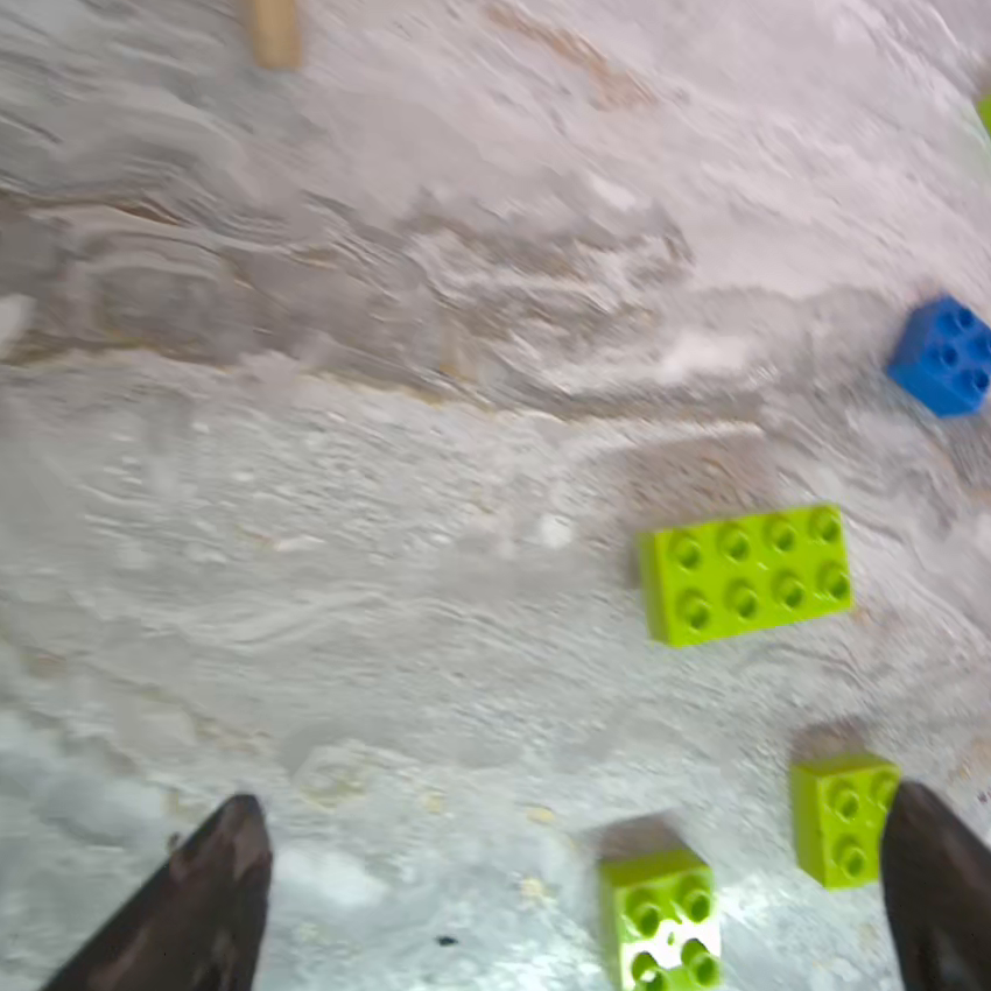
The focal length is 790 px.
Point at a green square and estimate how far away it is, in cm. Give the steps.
Position in the image: (659, 926)
Edge pixels: (605, 940), (717, 921)
Apparent size = √((717 - 605)² + (940 - 921)²) = 114 px
Actual size ≈ 3.4 cm
Distance = focal length · actual size / apparent size = 790 · 3.4 / 114 = 23.6 cm
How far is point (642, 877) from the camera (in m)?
0.240
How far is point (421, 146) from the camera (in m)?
0.271
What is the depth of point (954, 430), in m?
0.318
